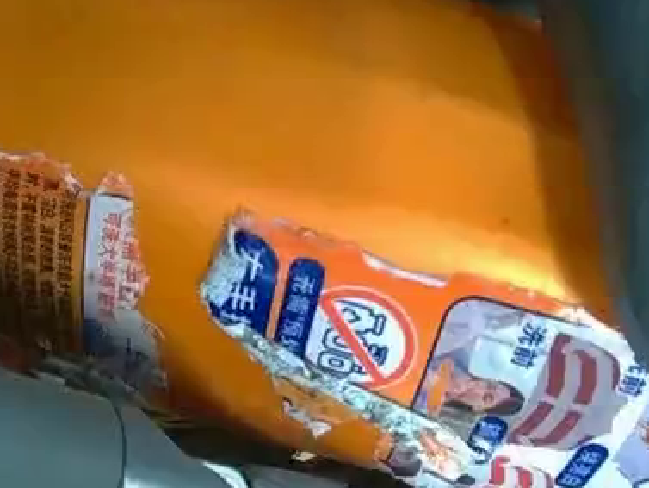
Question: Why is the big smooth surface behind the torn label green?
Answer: It isn't green; the surface is orange.

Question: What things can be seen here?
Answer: An orange container, torn printed labels, grey gripper parts

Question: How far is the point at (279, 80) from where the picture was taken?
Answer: 8.7 cm.

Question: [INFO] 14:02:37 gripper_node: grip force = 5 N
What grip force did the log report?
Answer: 5 N

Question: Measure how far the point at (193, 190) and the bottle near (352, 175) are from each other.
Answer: 1.8 cm.

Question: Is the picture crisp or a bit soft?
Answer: It is a bit soft, with the small print on the labels blurred.

